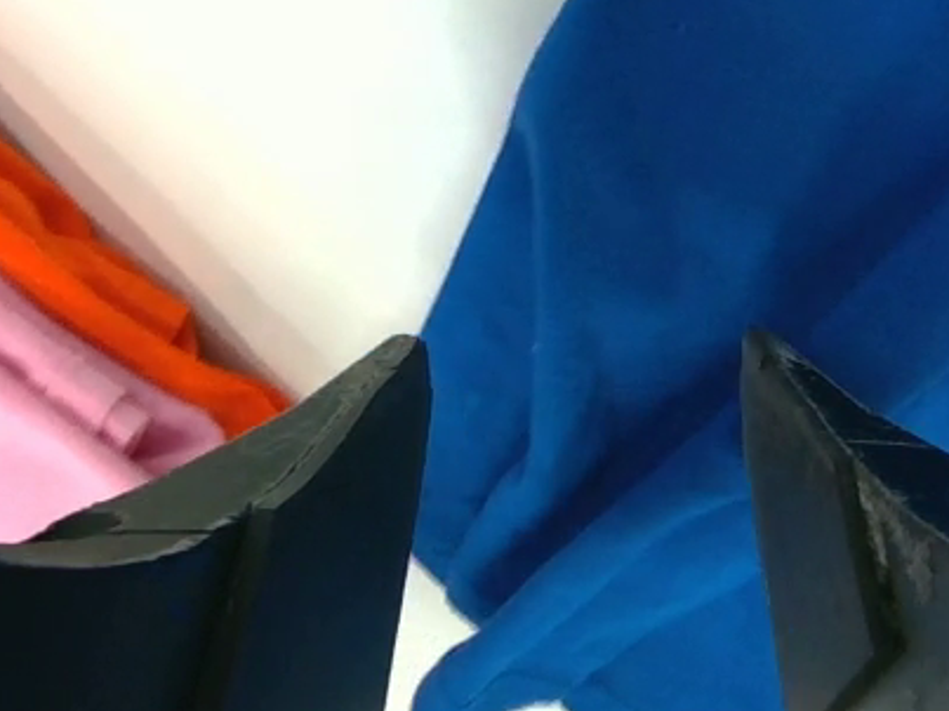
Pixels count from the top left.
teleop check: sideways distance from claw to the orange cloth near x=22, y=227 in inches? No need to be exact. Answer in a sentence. It comes to 5 inches left.
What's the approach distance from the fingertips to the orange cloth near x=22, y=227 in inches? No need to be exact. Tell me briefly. Close to 2 inches.
